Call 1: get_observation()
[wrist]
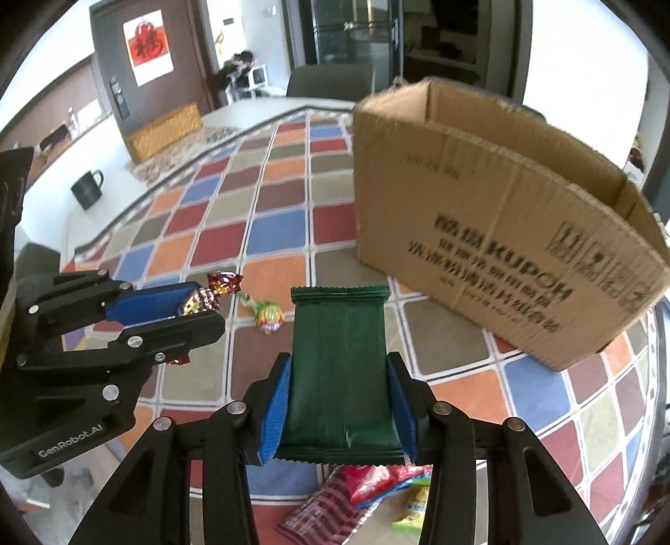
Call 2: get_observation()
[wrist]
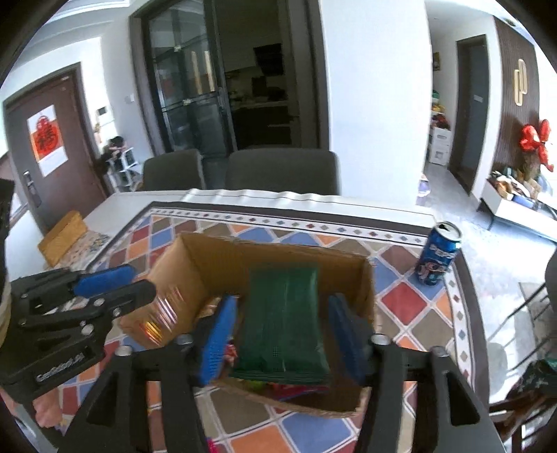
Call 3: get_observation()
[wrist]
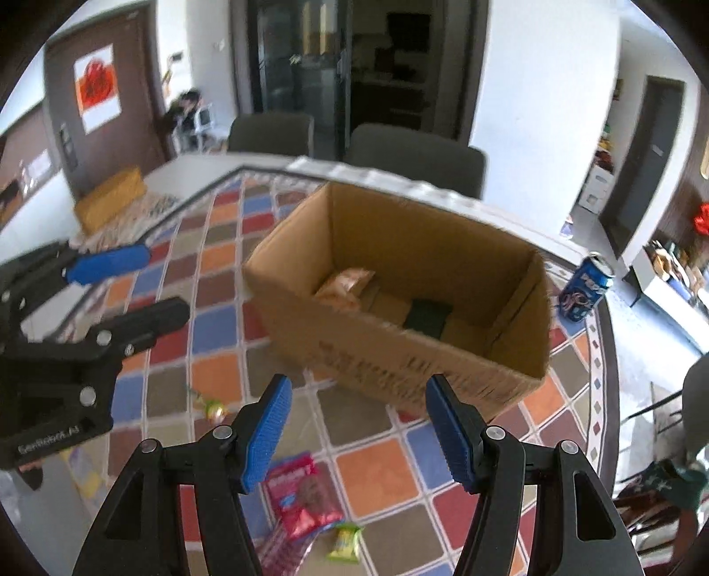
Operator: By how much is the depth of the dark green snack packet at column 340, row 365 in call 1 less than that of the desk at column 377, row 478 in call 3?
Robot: 4.8 inches
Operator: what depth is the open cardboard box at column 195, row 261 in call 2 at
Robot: 11.4 inches
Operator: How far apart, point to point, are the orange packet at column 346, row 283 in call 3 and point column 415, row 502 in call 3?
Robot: 9.9 inches
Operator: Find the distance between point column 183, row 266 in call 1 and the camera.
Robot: 10.9 inches
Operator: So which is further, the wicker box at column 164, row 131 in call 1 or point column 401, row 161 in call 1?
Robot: the wicker box at column 164, row 131 in call 1
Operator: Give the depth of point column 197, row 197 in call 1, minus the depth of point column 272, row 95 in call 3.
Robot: -40.2 inches
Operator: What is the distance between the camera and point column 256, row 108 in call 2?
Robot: 112.8 inches
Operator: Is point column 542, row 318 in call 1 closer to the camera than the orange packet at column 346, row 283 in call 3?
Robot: yes
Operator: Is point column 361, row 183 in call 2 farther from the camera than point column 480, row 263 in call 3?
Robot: yes
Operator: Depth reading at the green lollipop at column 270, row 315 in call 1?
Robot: 7.9 inches
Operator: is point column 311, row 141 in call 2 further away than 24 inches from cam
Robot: yes
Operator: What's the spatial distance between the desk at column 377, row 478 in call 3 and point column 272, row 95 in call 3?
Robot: 81.8 inches
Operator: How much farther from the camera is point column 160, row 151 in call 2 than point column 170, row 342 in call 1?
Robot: 60.8 inches
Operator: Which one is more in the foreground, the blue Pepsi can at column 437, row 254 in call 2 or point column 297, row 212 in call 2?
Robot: the blue Pepsi can at column 437, row 254 in call 2
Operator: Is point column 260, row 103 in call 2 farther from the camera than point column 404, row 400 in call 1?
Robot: yes
